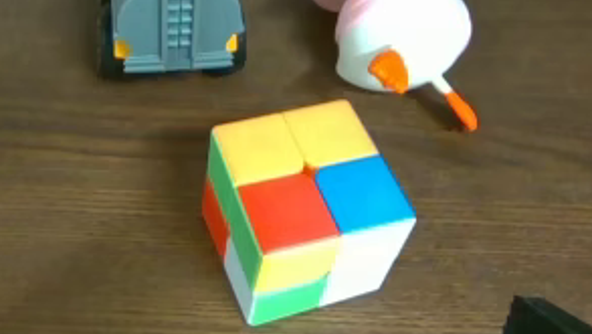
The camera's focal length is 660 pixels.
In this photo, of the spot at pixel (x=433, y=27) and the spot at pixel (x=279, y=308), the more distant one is the spot at pixel (x=433, y=27).
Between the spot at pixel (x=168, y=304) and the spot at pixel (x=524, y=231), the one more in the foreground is the spot at pixel (x=168, y=304).
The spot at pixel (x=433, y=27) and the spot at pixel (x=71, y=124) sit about 15.6 cm from each other.
